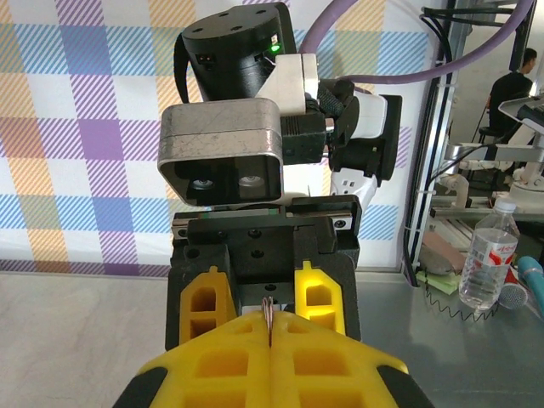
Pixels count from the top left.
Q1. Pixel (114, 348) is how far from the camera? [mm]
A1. 559 millimetres

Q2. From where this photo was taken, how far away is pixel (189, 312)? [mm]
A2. 135 millimetres

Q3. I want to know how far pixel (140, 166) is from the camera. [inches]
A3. 29.1 inches

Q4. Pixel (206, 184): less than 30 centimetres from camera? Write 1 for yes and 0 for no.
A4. 1

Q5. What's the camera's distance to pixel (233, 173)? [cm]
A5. 12.1 centimetres

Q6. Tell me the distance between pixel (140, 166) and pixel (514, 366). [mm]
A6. 793 millimetres

